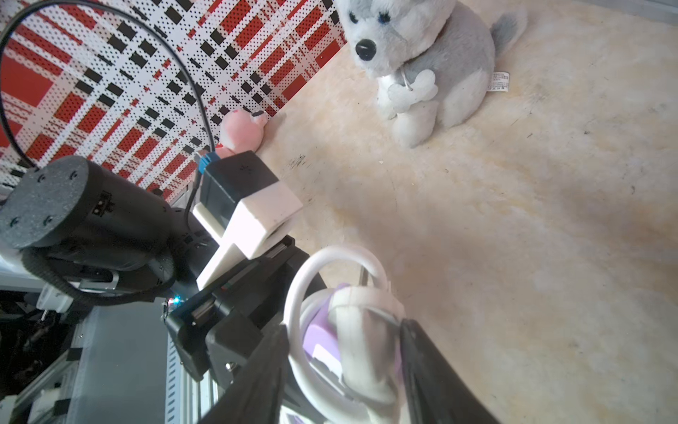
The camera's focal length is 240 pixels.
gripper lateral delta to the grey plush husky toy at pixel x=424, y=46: right: 8.0 cm
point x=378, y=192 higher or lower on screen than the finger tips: higher
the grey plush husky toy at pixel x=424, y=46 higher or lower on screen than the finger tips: higher
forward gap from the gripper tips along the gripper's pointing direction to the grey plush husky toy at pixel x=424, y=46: 21.3 cm
